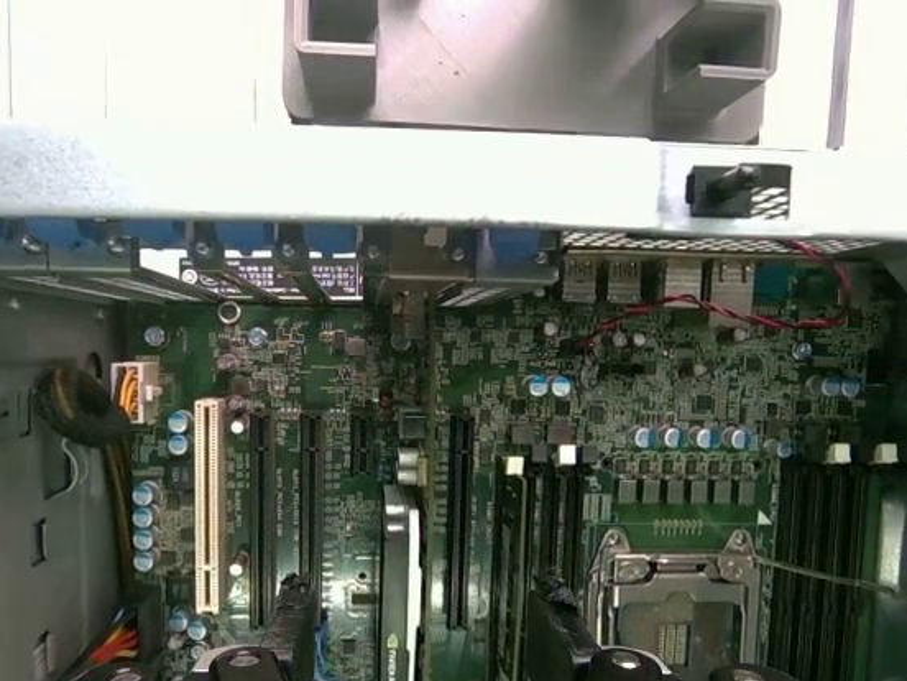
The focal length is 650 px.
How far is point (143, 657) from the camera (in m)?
0.250
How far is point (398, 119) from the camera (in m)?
0.272
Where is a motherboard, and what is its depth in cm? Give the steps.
Position in the image: (547, 431)
Edges: (135, 528), (779, 512)
Apparent span = √((779 − 135)² + (528 − 512)²) = 644 px
Actual span ≈ 27.4 cm
Depth = focal length × actual span ÷ apparent span = 650 × 27.4 ÷ 644 = 27.7 cm
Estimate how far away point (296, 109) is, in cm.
27.0
